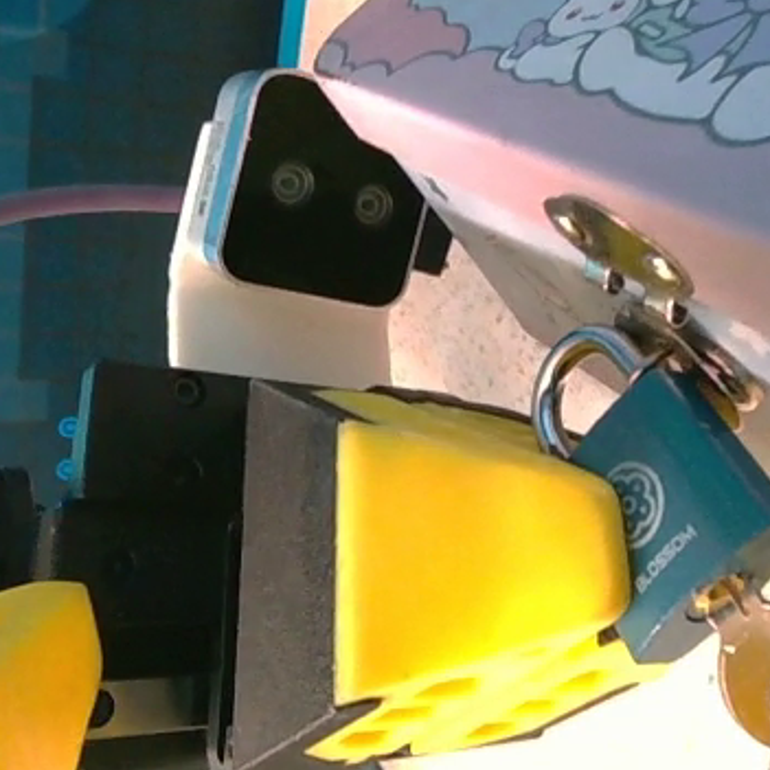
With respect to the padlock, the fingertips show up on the left side of the frame.
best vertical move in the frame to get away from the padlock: down
